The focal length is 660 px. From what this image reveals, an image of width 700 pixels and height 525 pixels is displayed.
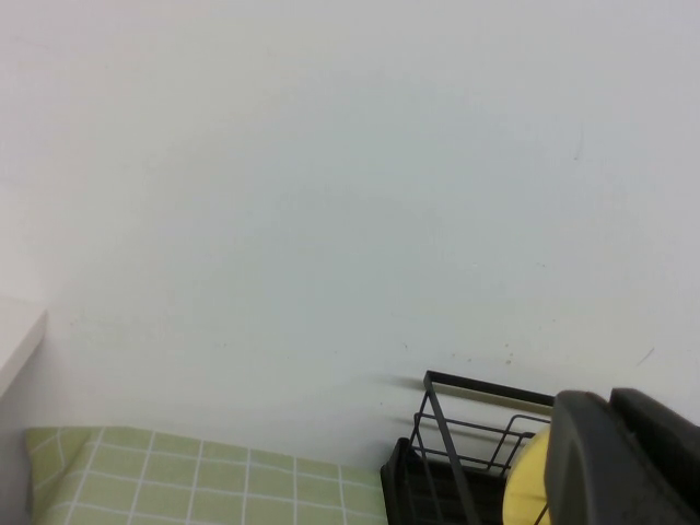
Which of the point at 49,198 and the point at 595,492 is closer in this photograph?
the point at 595,492

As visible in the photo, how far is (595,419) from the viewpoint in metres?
0.097

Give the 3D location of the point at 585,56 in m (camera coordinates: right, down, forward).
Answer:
(0.204, -0.183, 0.565)

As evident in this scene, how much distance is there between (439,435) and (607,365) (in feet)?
0.644

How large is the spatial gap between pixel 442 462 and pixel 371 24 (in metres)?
0.472

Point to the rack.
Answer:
[438,439]

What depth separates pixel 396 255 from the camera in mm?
641

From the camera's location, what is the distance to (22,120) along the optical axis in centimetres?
57.3

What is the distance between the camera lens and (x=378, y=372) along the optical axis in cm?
70.2

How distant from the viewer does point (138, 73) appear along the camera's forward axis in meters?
0.558

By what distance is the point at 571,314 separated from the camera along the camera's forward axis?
2.227 ft

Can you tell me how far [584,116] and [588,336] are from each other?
0.765 feet

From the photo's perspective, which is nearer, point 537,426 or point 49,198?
point 49,198

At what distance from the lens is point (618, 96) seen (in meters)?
0.581

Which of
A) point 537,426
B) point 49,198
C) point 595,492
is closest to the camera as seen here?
point 595,492

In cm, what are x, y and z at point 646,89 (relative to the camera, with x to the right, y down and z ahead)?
(26.2, -15.9, 57.9)

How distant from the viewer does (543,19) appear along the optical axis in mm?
550

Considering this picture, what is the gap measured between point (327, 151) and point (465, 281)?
0.626 ft
